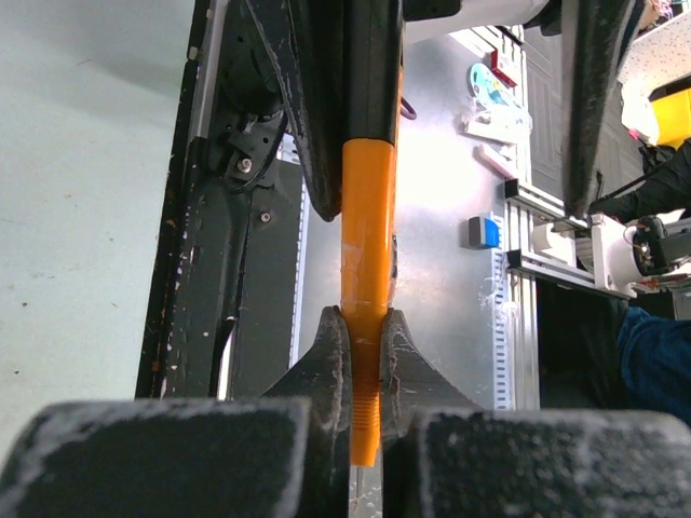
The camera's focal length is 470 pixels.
Pixel (207, 140) appears at a camera distance of 45.3 centimeters.
The real-world distance between pixel (402, 275) and pixel (82, 321) is approximately 35.3 centimeters.
Measured from the camera, pixel (447, 101) is 70.7 centimeters away.
As the crow flies, pixel (207, 140) to pixel (420, 377) is 41.6 centimeters.
Pixel (82, 321) appears at a camera distance of 37.3 centimeters.
